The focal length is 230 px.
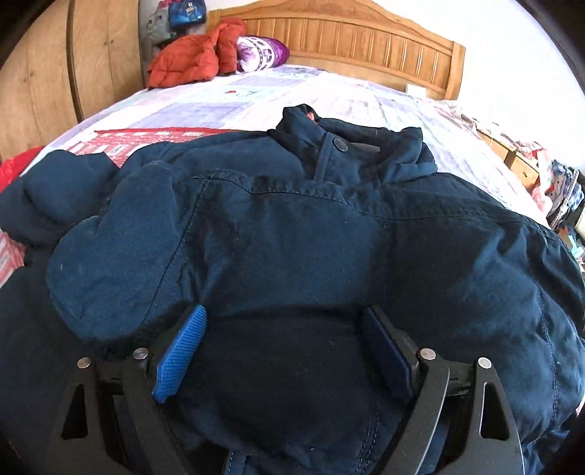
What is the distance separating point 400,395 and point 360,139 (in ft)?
0.87

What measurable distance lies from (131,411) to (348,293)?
0.363ft

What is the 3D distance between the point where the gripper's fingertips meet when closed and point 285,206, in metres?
0.06

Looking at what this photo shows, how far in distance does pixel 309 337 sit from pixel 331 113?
0.53 m

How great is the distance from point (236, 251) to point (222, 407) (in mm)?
79

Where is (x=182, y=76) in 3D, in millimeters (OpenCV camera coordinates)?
(-531, -870, 811)

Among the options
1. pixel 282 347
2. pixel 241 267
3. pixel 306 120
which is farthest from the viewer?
pixel 306 120

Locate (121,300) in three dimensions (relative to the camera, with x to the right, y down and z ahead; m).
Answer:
(-0.086, 0.027, 0.093)

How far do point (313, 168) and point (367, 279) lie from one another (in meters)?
0.11

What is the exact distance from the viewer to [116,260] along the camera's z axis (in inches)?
3.76

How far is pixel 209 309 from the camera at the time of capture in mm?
109

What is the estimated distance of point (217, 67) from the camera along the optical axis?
867 millimetres

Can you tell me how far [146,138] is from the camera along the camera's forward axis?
34.5 cm

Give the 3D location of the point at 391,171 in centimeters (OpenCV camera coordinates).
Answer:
(9.5, -7.0, 18.3)

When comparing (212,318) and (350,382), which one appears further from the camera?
(212,318)

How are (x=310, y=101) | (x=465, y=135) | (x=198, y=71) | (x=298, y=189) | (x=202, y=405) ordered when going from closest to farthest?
(x=202, y=405) → (x=298, y=189) → (x=310, y=101) → (x=465, y=135) → (x=198, y=71)

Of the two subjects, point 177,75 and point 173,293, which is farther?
point 177,75

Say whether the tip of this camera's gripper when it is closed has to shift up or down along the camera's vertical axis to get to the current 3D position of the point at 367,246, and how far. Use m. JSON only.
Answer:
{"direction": "up", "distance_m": 0.037}

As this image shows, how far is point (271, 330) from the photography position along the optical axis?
0.339ft

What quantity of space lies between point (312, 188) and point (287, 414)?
125 mm

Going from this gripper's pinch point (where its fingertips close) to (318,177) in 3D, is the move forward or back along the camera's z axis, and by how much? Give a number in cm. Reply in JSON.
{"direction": "forward", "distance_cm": 4.6}

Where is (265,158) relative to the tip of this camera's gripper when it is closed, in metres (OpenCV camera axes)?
(-0.020, -0.114, 0.057)

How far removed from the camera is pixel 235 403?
74 mm

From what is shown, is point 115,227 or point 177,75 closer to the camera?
point 115,227

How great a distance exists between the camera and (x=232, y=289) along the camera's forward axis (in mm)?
113

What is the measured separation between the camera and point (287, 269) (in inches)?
4.65

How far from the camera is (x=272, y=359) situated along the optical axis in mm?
92
